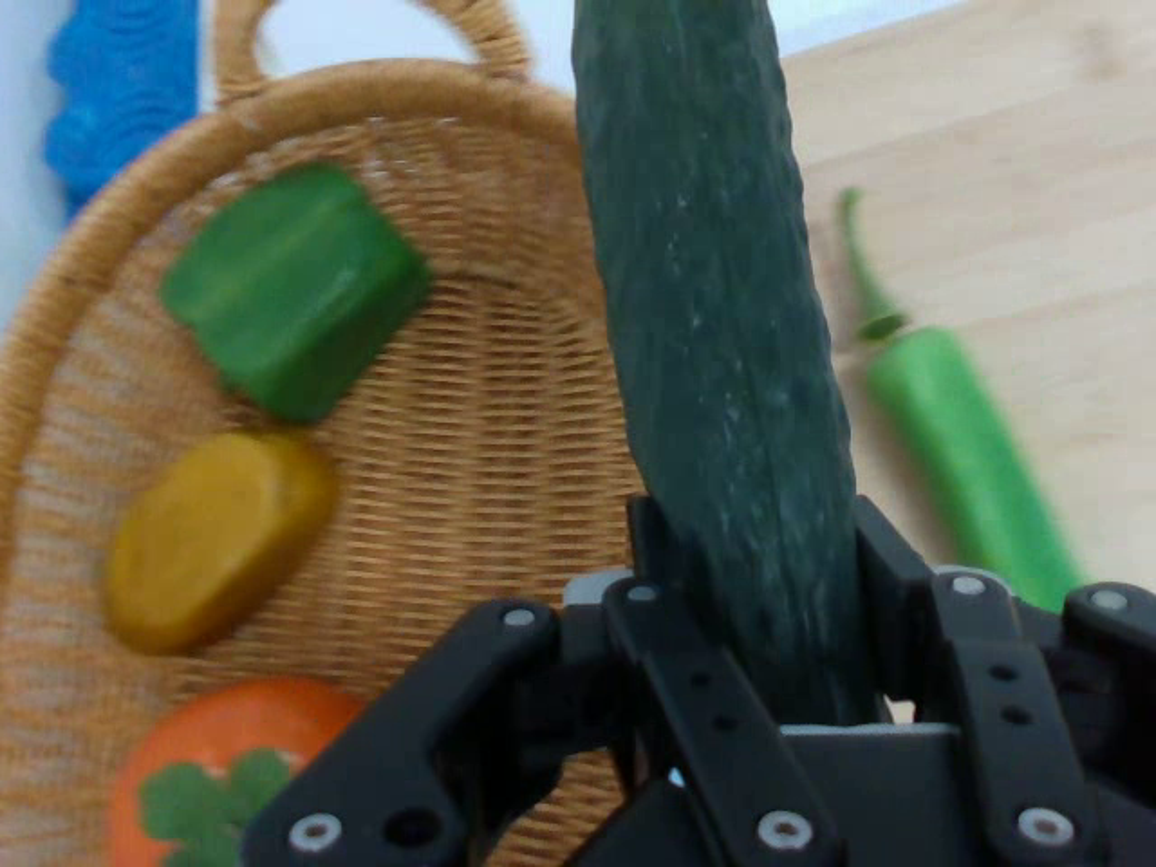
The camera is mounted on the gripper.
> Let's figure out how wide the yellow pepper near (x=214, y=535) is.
5.8 centimeters
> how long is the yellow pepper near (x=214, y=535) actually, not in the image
8.6 centimeters
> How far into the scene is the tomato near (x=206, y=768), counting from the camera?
32.3 centimeters
